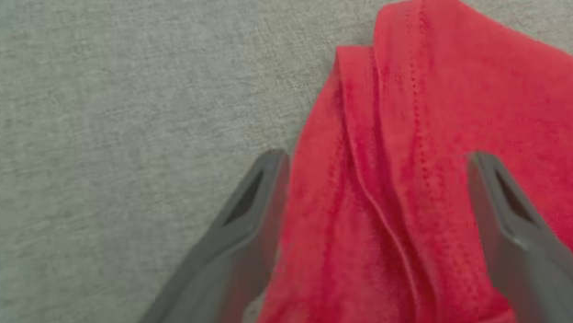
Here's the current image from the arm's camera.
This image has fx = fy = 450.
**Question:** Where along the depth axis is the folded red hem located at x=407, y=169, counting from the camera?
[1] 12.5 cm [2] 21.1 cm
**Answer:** 1

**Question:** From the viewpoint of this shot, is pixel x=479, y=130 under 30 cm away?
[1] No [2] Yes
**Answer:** 2

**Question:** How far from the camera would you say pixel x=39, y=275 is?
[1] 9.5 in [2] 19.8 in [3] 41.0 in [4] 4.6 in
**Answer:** 4

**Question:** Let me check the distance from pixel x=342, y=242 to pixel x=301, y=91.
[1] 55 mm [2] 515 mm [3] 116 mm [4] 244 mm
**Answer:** 1

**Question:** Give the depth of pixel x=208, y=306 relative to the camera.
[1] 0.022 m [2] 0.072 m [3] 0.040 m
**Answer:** 2

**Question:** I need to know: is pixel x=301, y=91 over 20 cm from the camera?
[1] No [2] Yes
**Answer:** 1

